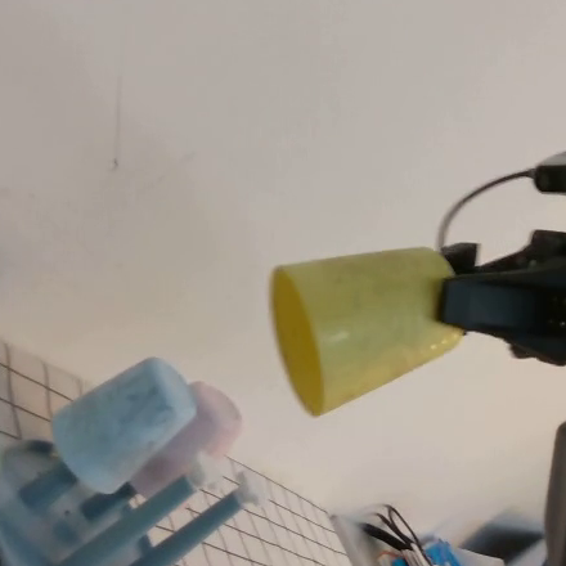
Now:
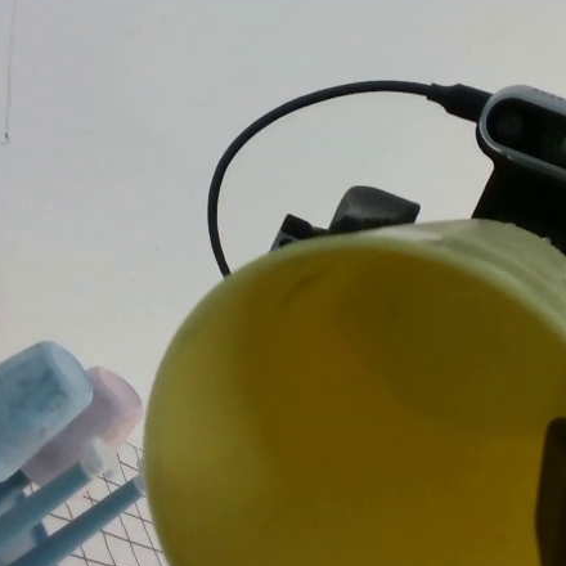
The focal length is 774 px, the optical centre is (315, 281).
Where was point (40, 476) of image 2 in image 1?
[146, 488]
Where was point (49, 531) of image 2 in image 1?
[153, 543]
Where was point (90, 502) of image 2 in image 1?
[191, 513]
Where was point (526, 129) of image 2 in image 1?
moved
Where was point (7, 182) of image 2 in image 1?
[114, 206]
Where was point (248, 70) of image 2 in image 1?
[341, 91]
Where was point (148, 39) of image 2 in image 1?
[245, 65]
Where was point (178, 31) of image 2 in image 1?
[273, 57]
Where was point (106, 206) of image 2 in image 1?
[204, 227]
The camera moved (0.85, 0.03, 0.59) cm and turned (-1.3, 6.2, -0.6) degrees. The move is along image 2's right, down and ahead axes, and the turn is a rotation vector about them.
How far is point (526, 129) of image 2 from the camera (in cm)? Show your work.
Match in image 1: it moved, so can't triangulate
Depth by eye ≈ 25.7 cm
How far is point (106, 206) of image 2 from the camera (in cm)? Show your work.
Match in image 1: (204, 227)
Lens distortion: small
With the camera's turn undone = (204, 227) rotated by (1.3, -6.2, 0.6) degrees = (117, 206)
Disparity in x = 117 - 106 = 11 px
Pixels from centre = 117 - 315 = -198 px
Depth = (focal length * move right - pixels from centre * move ahead) / disparity = (774 * 0.85 - (-198) * 0.59) / 11 = (657.9 - (-116.82)) / 11 = 774.72 / 11 = 70.4 cm
